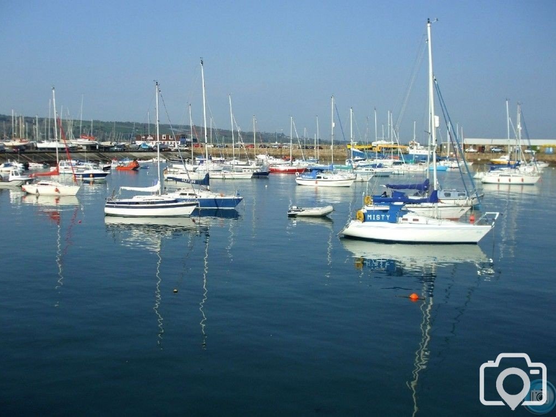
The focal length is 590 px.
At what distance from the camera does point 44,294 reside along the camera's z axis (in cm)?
2411

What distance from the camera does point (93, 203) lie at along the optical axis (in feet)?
191

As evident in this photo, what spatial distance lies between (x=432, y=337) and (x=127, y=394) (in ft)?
33.2

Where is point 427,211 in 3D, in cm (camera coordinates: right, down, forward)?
(1136, 25, 4463)

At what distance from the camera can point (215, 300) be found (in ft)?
76.9

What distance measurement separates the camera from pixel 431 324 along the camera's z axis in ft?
68.9

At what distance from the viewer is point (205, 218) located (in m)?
47.2

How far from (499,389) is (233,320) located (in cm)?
919

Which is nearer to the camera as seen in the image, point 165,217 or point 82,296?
point 82,296

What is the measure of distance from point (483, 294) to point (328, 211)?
2394 centimetres

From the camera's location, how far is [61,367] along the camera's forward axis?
1673 cm

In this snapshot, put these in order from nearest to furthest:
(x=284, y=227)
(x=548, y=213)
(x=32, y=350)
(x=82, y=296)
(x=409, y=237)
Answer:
(x=32, y=350) < (x=82, y=296) < (x=409, y=237) < (x=284, y=227) < (x=548, y=213)

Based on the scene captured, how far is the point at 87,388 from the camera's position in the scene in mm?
15470

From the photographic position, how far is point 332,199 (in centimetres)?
6536

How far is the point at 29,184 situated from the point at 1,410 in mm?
54215

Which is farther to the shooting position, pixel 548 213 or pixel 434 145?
pixel 548 213

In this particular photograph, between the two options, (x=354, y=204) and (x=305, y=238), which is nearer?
(x=305, y=238)

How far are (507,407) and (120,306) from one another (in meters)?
14.0

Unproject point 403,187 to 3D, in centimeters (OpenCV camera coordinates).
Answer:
(1148, -191, 5379)

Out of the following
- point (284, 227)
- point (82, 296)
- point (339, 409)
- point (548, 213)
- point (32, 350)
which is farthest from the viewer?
point (548, 213)

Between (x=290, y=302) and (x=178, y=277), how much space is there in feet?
21.0

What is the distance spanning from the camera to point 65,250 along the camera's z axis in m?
33.4

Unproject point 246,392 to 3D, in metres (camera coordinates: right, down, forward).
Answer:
(-0.83, 4.83, 15.49)
